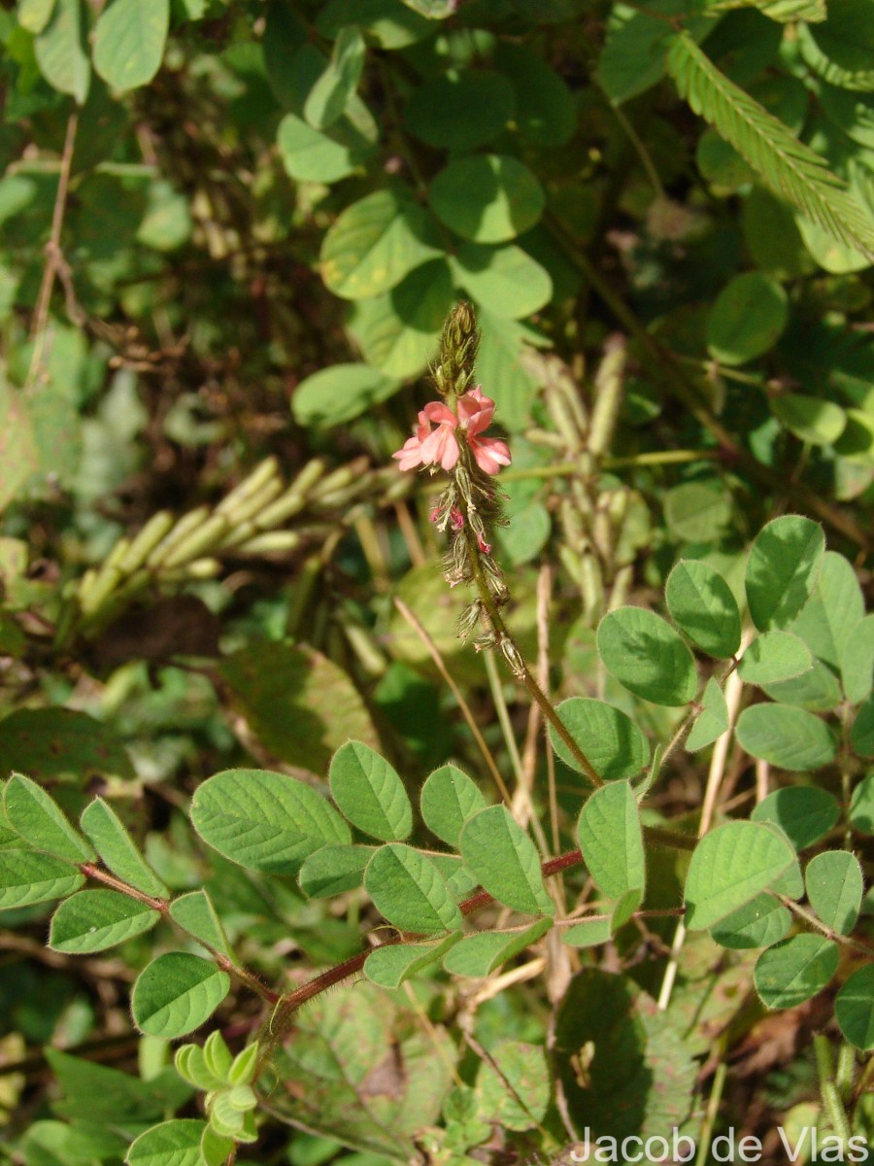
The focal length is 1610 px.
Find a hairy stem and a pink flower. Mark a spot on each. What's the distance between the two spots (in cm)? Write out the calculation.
Hairy stem: at (520, 664), depth ≈ 26.8 cm
Pink flower: at (445, 439), depth ≈ 25.2 cm
Offset in the image plane ≈ 3.8 cm
Depth offset = 26.8 - 25.2 = 1.6 cm
Straight-line distance = √(offset in the image plane² + depth offset²) = √(3.8² + 1.6²) = 4.1 cm
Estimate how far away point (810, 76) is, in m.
0.393
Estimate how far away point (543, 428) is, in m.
0.439
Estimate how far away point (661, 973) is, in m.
0.376
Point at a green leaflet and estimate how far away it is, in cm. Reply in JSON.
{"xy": [264, 818], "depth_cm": 29.9}
